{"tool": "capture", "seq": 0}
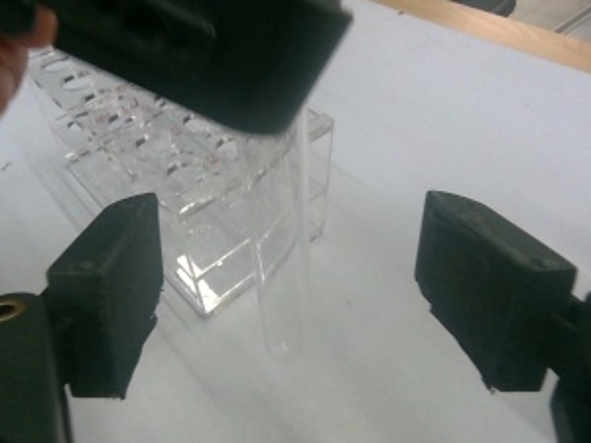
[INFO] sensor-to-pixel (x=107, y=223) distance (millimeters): 84
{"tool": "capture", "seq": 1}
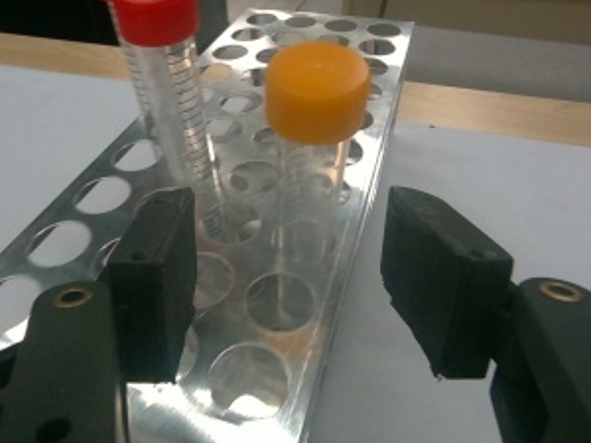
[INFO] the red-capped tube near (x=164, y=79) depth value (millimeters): 116
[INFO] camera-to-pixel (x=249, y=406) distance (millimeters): 91
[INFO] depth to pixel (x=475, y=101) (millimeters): 369
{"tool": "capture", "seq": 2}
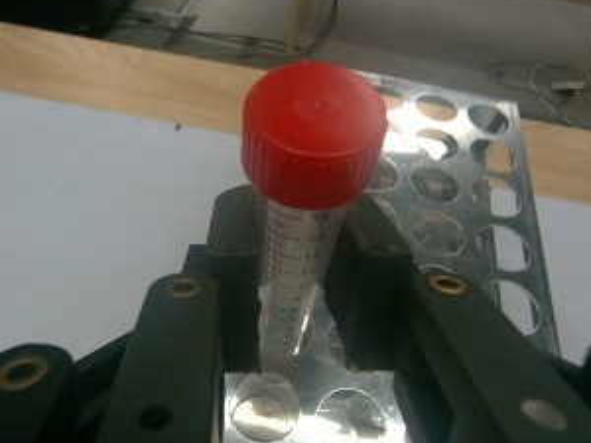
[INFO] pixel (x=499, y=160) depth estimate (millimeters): 187
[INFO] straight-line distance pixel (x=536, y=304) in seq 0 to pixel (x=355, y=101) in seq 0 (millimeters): 262
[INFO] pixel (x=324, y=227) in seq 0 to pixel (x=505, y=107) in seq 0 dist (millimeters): 173
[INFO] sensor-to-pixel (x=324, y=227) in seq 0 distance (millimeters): 236
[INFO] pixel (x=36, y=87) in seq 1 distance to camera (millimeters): 338
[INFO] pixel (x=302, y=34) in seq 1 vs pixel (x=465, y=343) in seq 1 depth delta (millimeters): 155
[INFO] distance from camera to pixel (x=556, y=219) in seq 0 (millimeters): 243
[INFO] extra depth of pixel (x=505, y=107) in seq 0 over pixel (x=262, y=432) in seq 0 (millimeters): 148
